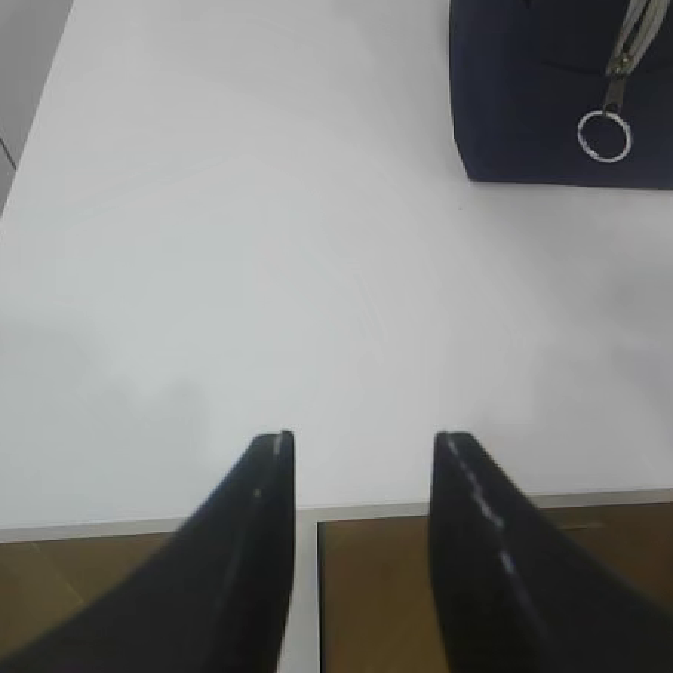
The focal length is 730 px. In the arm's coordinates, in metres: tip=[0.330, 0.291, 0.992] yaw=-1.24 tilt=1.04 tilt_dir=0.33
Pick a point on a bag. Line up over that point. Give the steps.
Bag: pixel (572, 73)
Spot straight below the gripper: below the image
Gap right in the image ~ 0.107 m
Gap up in the image ~ 0.270 m
Image right, in the arm's axes = (cos(yaw), sin(yaw)) = (cos(-1.24), sin(-1.24)) = (0.325, -0.946)
Image up, in the arm's axes = (-sin(yaw), cos(yaw)) = (0.946, 0.325)
Move = gap right * image right + gap up * image up = 0.107 * (0.325, -0.946) + 0.270 * (0.946, 0.325) = (0.290, -0.013) m
Target = tip + move = (0.330, 0.291) + (0.290, -0.013) = (0.620, 0.278) m
Length of the move = sqrt(0.290**2 + (-0.013)**2) = 0.290 m
Already lined up (within 0.02 m)? 0.290 >= 0.02, so no
